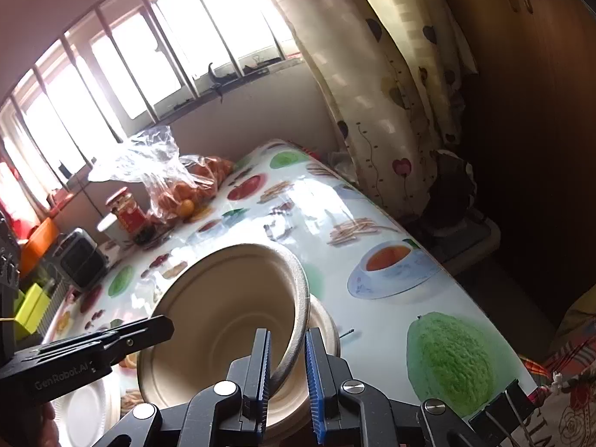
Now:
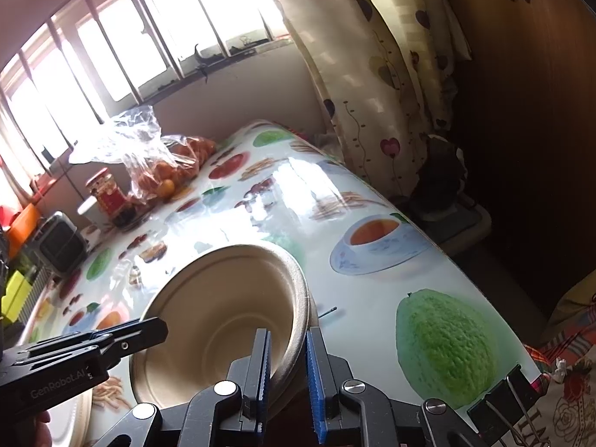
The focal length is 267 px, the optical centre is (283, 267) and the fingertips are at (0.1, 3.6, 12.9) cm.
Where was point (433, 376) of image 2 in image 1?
[439, 389]
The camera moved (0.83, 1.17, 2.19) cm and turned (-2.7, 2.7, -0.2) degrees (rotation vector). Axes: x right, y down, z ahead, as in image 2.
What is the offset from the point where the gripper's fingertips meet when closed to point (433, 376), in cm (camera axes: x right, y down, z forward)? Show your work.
Match in image 1: (439, 389)
Lens distortion: too large to triangulate
Depth by eye ≈ 13.9 cm
Right of the camera ≈ 9.5 cm
Down from the camera ≈ 6.9 cm
Offset = (right, down, depth) − fingertips = (9.5, 6.9, 13.9) − (0.1, 3.6, 12.9) = (9.4, 3.3, 1.0) cm
Would closing now pinch that exact spot? no
